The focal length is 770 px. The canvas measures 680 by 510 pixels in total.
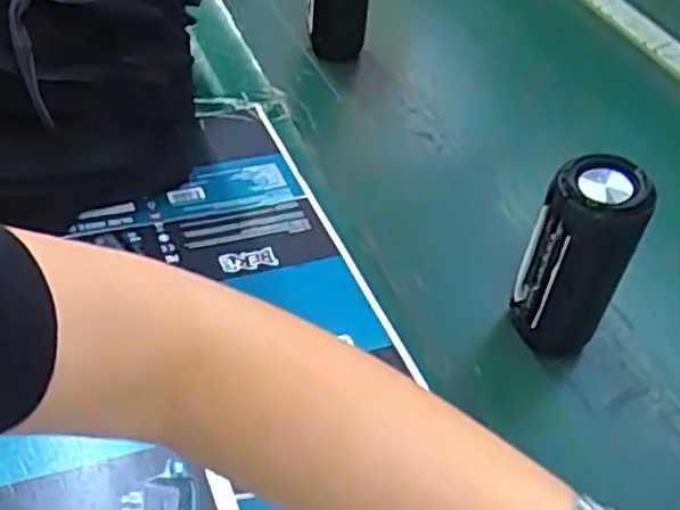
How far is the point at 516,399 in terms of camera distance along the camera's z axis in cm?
57.7

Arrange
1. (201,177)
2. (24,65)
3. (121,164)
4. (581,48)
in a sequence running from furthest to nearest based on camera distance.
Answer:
(581,48)
(201,177)
(121,164)
(24,65)

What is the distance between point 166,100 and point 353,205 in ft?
0.932

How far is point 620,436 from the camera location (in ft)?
1.766

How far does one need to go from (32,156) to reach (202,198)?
0.139 meters

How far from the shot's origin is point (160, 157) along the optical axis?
54.8 cm

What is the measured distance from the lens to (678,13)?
138.5 cm

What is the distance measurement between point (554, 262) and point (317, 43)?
1.336ft

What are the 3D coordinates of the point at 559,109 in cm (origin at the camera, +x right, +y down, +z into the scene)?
(26.0, -17.2, 92.8)

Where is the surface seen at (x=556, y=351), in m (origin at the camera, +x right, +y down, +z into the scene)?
(0.156, 0.069, 0.565)

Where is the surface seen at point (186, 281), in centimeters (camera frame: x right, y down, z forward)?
(-6.3, 1.1, 31.4)

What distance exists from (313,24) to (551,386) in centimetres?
43.5

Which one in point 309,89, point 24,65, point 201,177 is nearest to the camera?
point 24,65

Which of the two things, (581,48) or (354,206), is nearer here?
(354,206)

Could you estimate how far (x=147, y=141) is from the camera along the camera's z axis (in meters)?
0.526

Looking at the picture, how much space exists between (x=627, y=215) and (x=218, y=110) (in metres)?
0.374

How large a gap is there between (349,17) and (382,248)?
0.783 feet

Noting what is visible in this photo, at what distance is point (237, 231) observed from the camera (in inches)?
23.62

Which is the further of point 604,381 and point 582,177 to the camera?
point 604,381

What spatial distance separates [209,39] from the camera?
728mm

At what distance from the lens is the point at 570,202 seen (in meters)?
0.479

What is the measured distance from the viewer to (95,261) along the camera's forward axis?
292 millimetres

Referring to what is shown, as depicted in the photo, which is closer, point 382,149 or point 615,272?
point 615,272
